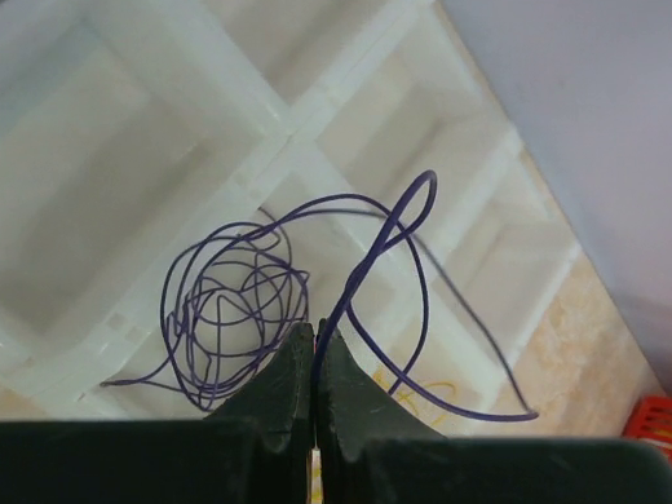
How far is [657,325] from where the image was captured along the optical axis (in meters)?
0.628

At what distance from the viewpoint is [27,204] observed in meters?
0.263

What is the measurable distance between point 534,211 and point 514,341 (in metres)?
0.124

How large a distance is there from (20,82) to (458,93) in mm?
292

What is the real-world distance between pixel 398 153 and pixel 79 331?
27.4 cm

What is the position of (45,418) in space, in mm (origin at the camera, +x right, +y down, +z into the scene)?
(-163, 93, 271)

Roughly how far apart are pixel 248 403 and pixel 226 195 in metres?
0.174

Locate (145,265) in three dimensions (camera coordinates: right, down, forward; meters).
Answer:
(-0.087, 0.006, 0.225)

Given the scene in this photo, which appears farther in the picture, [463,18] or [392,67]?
[463,18]

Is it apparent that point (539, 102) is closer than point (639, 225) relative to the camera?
Yes

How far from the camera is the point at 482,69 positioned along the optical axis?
0.474m

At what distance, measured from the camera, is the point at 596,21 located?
15.10 inches

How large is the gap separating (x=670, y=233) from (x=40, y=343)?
541mm

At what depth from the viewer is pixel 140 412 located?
29.7cm

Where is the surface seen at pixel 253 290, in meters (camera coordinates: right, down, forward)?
(-0.055, 0.025, 0.333)

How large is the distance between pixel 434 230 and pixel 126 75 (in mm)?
208

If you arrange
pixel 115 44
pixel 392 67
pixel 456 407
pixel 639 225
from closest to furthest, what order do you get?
pixel 115 44 → pixel 456 407 → pixel 392 67 → pixel 639 225

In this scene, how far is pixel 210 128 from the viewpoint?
0.927ft

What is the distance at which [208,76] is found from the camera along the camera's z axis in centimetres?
24.3

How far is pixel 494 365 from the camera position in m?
0.370

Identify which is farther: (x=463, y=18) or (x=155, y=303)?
(x=463, y=18)

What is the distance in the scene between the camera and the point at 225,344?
0.327 m

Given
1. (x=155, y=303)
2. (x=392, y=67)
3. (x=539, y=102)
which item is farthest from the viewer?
(x=539, y=102)
